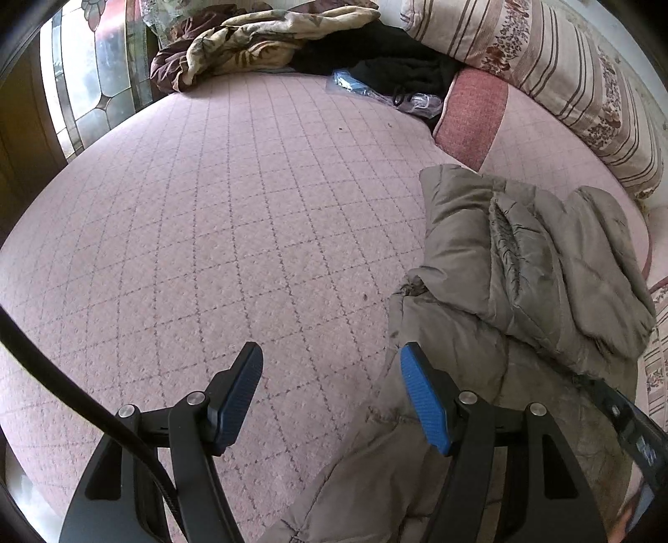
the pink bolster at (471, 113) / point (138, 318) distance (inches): 22.6
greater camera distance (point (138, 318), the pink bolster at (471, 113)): pink bolster at (471, 113)
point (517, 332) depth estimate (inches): 6.5
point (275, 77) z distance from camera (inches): 15.6
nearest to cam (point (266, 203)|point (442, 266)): point (442, 266)
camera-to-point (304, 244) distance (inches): 8.3
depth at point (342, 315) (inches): 7.3
